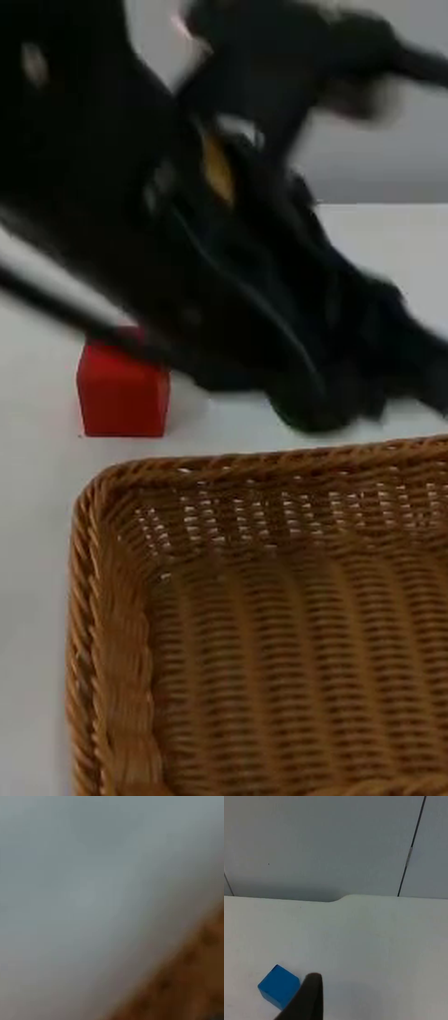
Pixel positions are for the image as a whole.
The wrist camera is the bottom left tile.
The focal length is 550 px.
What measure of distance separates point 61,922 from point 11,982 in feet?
0.12

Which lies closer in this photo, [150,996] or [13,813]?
[150,996]

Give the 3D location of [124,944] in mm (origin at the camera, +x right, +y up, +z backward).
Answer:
(6, -18, -268)

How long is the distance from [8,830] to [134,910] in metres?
0.08

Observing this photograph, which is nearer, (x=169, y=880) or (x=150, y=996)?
(x=150, y=996)

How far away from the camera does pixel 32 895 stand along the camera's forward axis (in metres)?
0.28

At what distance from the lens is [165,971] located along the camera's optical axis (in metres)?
0.20

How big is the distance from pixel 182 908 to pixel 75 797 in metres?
0.08

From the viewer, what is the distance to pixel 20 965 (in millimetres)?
264

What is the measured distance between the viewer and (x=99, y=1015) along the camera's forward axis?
0.843ft

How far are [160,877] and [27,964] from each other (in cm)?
7.9

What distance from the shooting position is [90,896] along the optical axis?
0.906ft

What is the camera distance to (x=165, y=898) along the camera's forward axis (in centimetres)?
27.6

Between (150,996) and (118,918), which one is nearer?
(150,996)

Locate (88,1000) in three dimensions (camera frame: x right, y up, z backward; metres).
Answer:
(-0.011, -0.043, -0.259)

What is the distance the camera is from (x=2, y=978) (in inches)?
10.32

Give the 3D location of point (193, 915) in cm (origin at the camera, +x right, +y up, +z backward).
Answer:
(4.1, -0.4, -27.4)

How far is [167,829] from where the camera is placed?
28.8 cm

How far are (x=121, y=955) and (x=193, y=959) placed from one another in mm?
68

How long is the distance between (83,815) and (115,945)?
0.07m

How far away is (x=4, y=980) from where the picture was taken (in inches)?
10.30
